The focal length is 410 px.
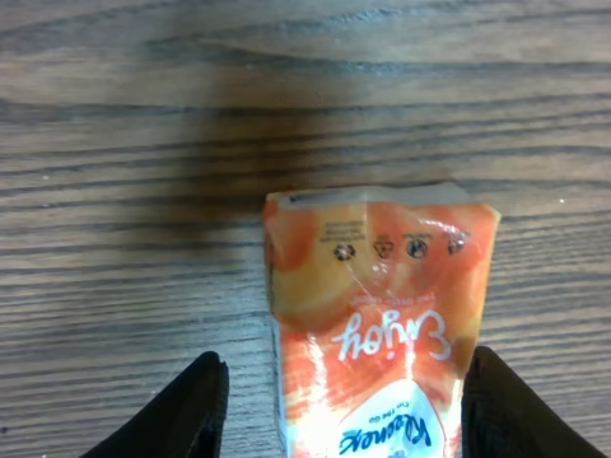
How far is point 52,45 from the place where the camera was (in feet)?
0.318

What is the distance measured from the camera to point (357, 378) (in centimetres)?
9.3

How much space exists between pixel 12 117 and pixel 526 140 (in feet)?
0.428

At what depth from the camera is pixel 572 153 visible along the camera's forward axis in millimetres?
111

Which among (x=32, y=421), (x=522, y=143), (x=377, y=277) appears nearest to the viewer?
(x=377, y=277)

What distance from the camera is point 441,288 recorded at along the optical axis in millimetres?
90

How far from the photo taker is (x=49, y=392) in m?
0.128

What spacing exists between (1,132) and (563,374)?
0.593ft

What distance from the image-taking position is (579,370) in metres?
0.137

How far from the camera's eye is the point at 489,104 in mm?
106

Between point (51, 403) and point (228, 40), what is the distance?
0.119 meters

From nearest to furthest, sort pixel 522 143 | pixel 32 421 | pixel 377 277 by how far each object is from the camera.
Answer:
pixel 377 277, pixel 522 143, pixel 32 421

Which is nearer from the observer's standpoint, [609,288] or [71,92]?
[71,92]

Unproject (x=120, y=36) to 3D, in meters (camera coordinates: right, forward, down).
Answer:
(-0.042, 0.097, -0.044)

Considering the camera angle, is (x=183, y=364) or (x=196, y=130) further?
(x=183, y=364)

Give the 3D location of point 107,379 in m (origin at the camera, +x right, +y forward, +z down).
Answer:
(-0.060, 0.127, 0.046)

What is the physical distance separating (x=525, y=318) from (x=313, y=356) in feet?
0.254

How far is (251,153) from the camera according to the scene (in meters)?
0.107

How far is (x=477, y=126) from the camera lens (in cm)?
10.7

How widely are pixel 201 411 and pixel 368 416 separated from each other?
39mm

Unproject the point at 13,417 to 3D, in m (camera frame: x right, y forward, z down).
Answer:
(-0.089, 0.130, 0.058)

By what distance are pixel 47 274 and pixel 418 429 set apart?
10.4cm

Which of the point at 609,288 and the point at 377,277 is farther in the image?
the point at 609,288
